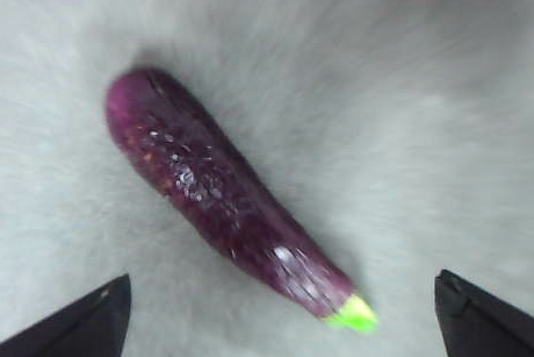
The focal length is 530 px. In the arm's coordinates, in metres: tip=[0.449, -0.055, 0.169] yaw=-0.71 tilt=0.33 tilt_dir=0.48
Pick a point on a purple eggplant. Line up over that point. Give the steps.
Purple eggplant: pixel (223, 205)
Going straight down, the gripper lands at: (254, 228)
Error right in the picture ≈ -0.014 m
Error up in the picture ≈ 0.012 m
Picture right, in the arm's axes = (cos(yaw), sin(yaw)) = (cos(-0.71), sin(-0.71)) = (0.758, -0.652)
Picture up, in the arm's axes = (-sin(yaw), cos(yaw)) = (0.652, 0.758)
Move = error right · picture right + error up · picture up = -0.014 · (0.758, -0.652) + 0.012 · (0.652, 0.758) = (-0.003, 0.018) m
New position = tip + move = (0.449, -0.055) + (-0.003, 0.018) = (0.446, -0.037) m
Length of the move = √((-0.003)² + 0.018²) = 0.018 m
Lined up already (within 0.02 m)? 0.018 < 0.02, so yes
